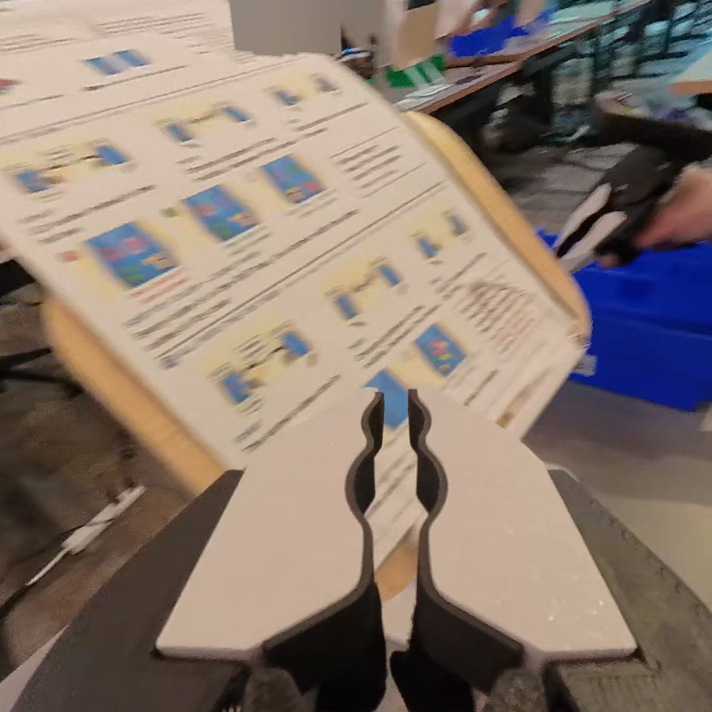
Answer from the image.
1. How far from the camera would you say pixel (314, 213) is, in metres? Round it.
Its depth is about 0.32 metres.
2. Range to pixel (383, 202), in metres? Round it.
Close to 0.35 metres.
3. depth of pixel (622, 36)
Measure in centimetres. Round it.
Pixel (622, 36) sits about 537 centimetres away.
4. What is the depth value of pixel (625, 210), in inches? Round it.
Depth: 19 inches.
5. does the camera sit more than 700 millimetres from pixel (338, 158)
no
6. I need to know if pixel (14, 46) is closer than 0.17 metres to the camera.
no
